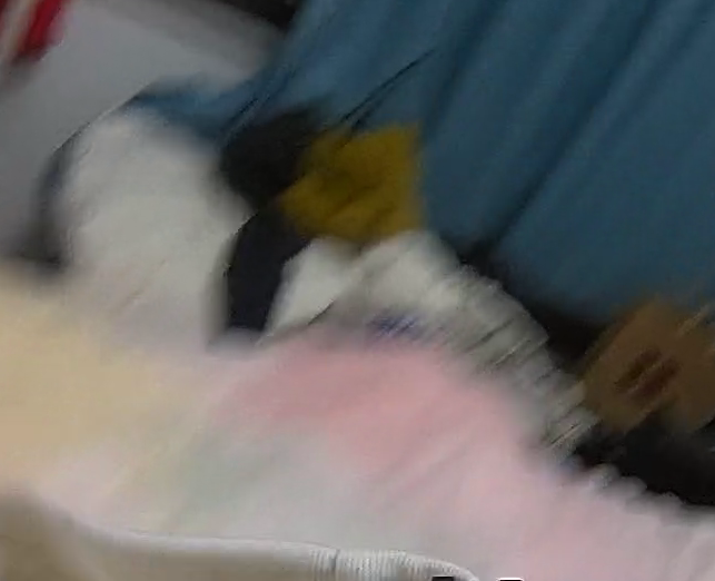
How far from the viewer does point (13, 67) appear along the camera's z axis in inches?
58.49

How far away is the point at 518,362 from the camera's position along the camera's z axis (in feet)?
4.452

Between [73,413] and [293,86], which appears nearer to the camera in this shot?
[73,413]

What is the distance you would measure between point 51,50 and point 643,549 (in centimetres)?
137.9

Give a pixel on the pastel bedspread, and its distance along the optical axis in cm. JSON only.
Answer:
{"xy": [359, 435], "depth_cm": 62.7}

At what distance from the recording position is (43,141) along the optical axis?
5.068ft

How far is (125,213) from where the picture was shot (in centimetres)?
114.1

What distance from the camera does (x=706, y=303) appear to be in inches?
81.04

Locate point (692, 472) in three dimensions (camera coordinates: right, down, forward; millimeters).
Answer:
(540, 290, 1242)

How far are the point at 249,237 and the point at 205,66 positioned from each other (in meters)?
0.531

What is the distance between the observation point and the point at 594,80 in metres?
1.783

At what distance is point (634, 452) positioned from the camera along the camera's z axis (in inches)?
50.34

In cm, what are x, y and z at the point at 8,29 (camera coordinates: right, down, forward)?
(-56.3, -42.2, 119.3)

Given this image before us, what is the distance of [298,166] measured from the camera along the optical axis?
138.2 cm

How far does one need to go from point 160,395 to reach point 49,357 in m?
0.086

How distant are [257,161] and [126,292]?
0.384 m

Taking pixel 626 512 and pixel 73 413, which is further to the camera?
pixel 626 512

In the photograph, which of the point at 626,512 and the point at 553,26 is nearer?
the point at 626,512
